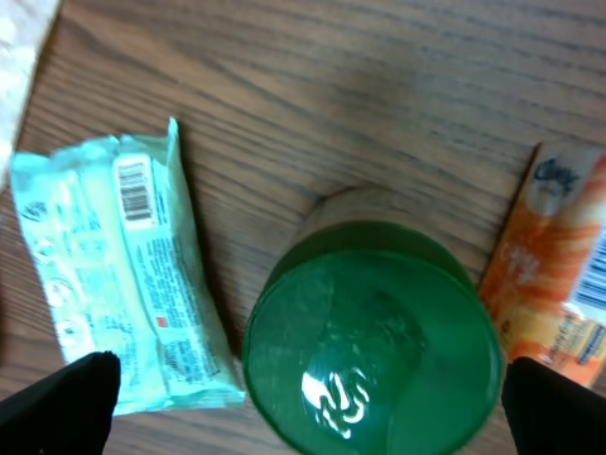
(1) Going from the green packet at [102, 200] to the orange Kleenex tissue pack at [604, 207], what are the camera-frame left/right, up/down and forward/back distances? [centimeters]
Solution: right by 17.2 / down by 0.6 / back by 5.7
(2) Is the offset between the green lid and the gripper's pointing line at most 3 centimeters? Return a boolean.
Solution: True
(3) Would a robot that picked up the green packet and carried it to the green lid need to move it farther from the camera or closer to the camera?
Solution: closer
